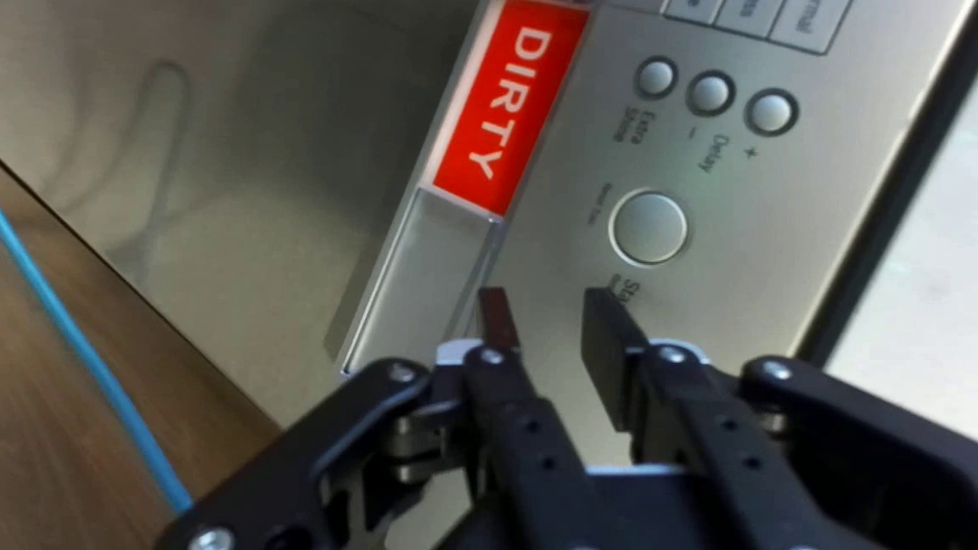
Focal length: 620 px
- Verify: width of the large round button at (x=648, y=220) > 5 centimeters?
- No
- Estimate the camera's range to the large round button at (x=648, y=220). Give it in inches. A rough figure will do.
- 8 inches.
